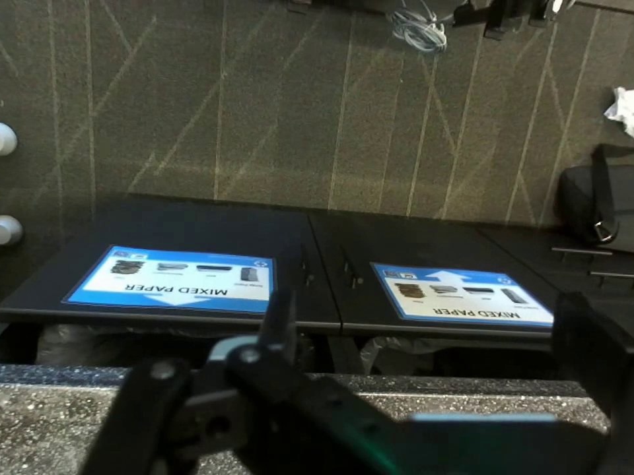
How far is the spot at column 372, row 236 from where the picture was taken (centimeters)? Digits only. 111.5
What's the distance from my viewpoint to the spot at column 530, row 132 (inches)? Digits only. 52.5
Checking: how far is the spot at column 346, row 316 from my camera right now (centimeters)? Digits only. 71.7
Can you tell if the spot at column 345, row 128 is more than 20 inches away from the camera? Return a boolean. true
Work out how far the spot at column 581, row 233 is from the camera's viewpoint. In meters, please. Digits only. 1.257
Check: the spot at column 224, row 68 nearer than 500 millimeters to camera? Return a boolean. false
